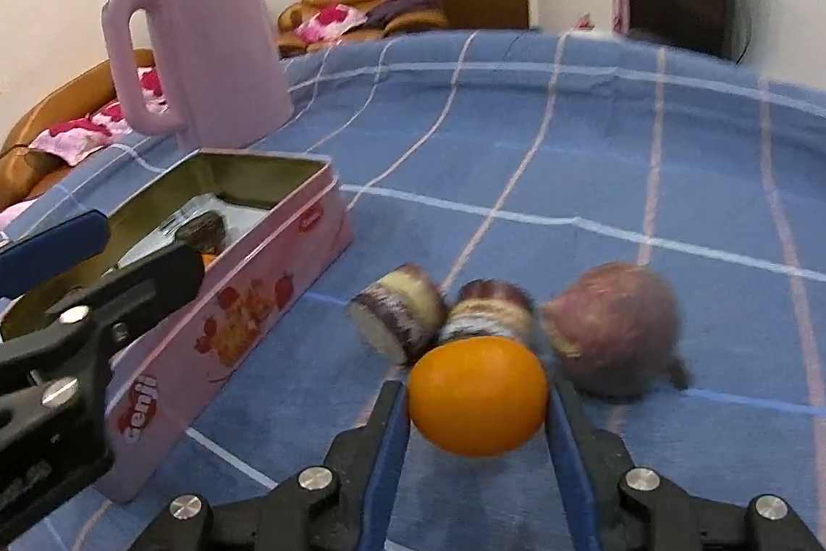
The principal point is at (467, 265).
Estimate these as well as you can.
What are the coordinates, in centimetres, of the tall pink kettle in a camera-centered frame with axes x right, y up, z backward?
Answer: (-24.5, 20.9, -33.5)
